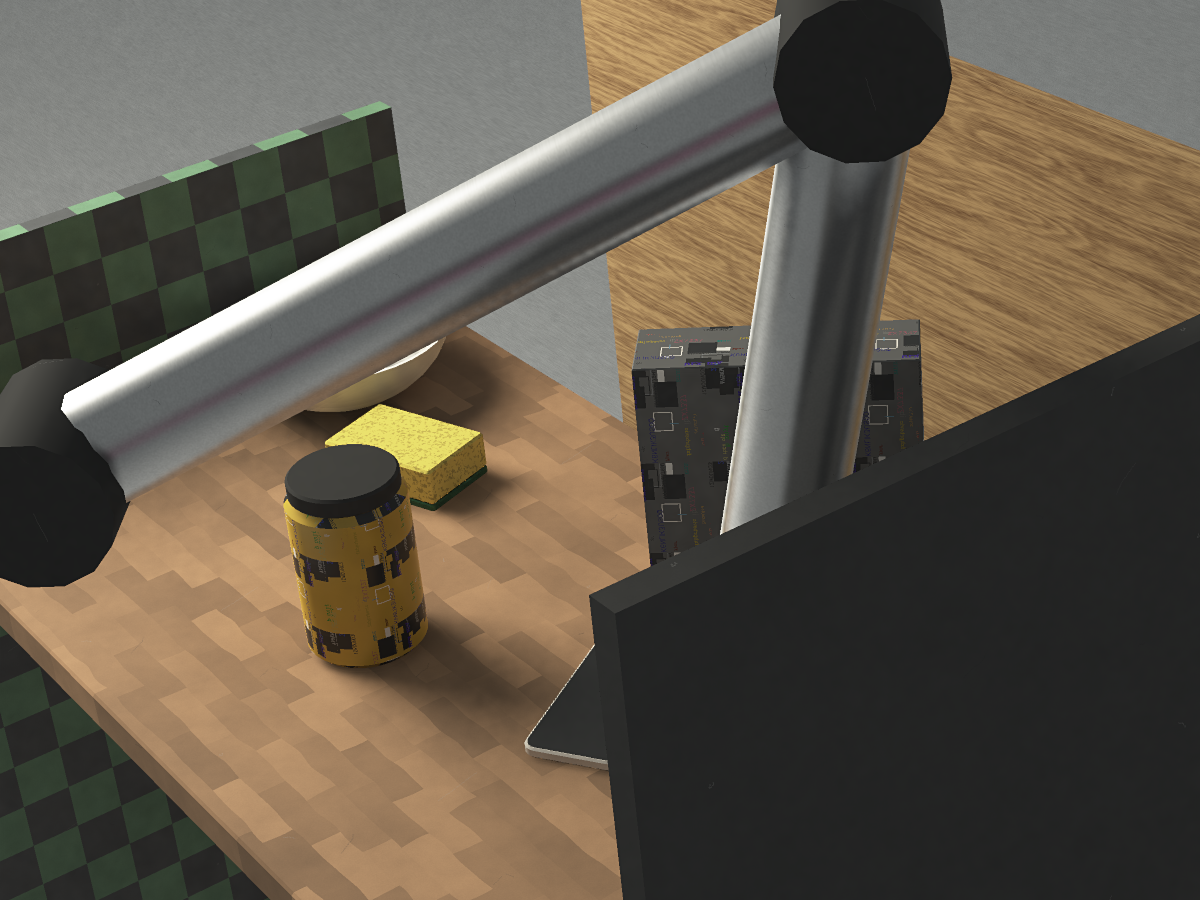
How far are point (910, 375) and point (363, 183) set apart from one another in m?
0.887

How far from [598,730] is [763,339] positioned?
1.630ft

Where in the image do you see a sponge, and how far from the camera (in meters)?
[421,452], 2.106 meters

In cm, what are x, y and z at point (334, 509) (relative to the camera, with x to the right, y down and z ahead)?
(-18.4, 4.1, 184.6)

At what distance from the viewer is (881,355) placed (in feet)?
5.297

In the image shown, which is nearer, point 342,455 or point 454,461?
point 342,455

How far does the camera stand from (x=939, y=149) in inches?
82.62

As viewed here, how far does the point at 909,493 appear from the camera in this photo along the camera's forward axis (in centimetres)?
123.6

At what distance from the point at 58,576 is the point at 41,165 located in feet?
12.039

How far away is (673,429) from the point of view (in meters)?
1.647

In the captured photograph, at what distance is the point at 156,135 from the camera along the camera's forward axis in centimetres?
498.7

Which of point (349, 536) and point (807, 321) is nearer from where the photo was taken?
point (807, 321)

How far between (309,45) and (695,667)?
427.2 cm

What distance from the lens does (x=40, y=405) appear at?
4.487ft

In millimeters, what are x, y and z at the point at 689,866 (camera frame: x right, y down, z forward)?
(42, 195, 1242)

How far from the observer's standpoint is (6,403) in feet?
4.538

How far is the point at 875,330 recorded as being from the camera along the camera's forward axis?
1.391m

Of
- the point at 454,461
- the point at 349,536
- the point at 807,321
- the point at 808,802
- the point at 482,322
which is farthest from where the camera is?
the point at 482,322
